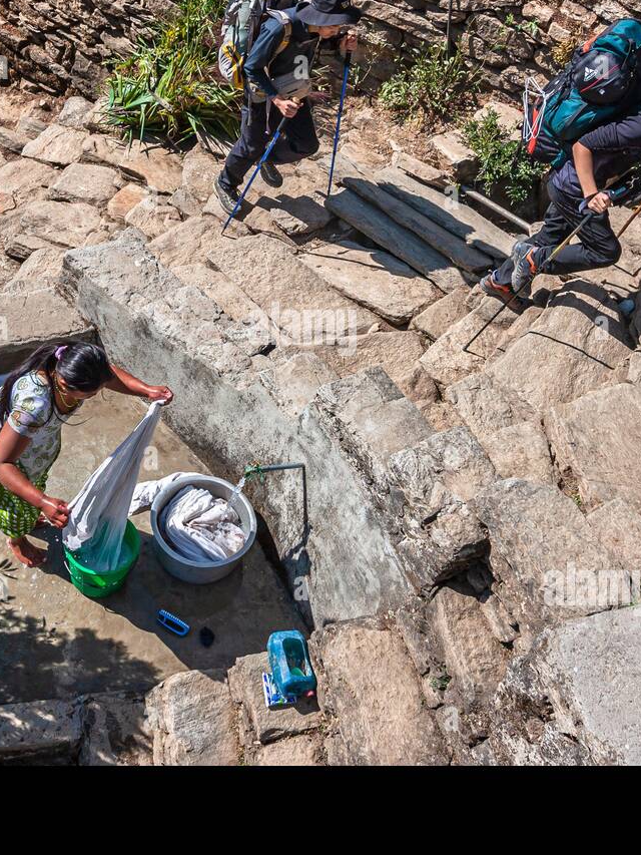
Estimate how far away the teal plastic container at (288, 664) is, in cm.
402.0
